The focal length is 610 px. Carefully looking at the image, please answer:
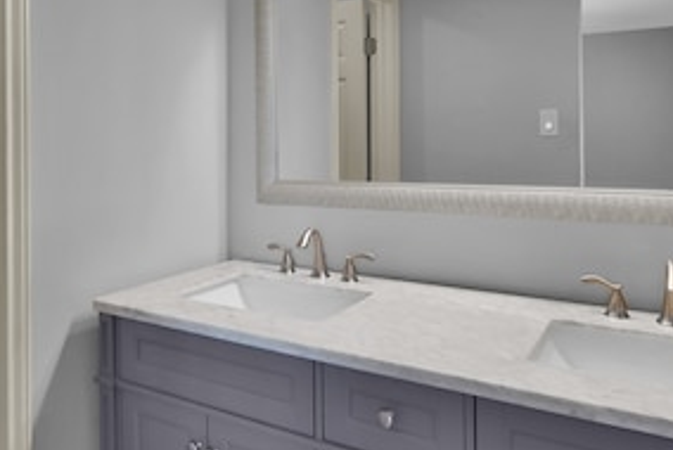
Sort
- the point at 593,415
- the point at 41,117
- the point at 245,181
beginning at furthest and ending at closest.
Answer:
the point at 245,181 > the point at 41,117 > the point at 593,415

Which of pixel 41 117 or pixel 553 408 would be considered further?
pixel 41 117

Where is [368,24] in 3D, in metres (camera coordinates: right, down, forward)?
(0.09, -0.60, 1.74)

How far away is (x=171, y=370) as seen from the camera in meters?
1.43

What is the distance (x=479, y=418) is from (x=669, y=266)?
58 centimetres

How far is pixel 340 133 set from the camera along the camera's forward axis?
1823mm

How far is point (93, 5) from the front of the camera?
4.77 feet

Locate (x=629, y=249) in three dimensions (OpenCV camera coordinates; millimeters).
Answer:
(666, 44, 1477)

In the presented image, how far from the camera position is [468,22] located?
1.60 m

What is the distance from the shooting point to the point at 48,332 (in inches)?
56.7

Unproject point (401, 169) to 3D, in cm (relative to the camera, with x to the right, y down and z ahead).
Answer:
(18, -17, 175)

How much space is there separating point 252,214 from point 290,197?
0.54 ft

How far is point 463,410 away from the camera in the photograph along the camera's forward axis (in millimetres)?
1112

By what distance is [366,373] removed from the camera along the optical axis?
1195 millimetres

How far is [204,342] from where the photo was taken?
137 centimetres

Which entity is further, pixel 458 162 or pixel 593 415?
pixel 458 162

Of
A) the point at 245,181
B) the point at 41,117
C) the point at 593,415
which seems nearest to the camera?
the point at 593,415

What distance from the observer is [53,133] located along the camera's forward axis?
1.39m

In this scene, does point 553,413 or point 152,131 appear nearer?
point 553,413

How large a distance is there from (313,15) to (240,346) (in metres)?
1.03

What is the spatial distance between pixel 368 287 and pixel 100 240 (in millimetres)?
715

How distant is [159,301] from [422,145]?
817mm

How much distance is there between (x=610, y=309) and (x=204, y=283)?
3.27 feet
